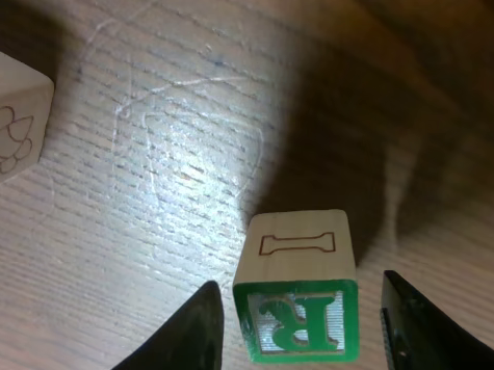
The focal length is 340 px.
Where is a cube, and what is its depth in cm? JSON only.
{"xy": [293, 283], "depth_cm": 8.0}
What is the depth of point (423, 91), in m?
0.087
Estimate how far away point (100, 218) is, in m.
0.111
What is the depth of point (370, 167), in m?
0.097
